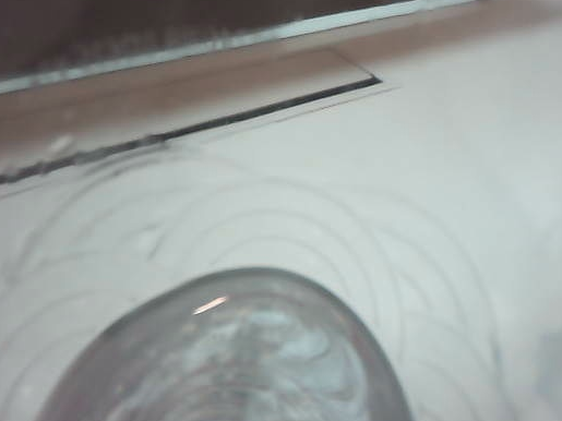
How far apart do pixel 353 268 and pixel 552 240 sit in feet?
0.456

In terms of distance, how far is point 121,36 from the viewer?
0.488 meters

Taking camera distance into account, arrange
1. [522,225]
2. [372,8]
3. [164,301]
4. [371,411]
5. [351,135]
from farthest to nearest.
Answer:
[372,8]
[351,135]
[522,225]
[164,301]
[371,411]

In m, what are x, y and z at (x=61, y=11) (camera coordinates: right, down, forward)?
(-0.192, -0.174, 0.446)

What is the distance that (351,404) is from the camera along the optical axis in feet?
0.787

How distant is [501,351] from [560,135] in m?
0.257

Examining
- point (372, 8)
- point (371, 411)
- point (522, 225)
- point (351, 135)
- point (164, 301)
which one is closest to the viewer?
point (371, 411)

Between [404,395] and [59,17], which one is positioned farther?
[59,17]

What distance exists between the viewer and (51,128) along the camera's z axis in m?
0.424

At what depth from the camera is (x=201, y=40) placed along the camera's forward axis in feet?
1.746

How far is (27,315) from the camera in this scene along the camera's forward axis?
27.5 cm

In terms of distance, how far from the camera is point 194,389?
242mm

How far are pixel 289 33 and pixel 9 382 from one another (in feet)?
1.529

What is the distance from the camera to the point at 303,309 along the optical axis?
280 millimetres

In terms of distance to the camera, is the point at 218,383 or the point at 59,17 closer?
the point at 218,383

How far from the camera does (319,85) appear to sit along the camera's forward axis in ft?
1.627

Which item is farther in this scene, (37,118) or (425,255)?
(37,118)

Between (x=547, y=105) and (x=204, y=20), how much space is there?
0.351 meters

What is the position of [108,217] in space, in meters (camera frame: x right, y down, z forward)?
(-0.116, 0.005, 0.338)

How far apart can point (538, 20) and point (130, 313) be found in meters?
0.657

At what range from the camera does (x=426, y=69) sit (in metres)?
0.532

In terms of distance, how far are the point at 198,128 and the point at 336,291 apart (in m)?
0.210

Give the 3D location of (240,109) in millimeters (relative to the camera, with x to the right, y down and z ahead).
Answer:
(-37, -92, 455)
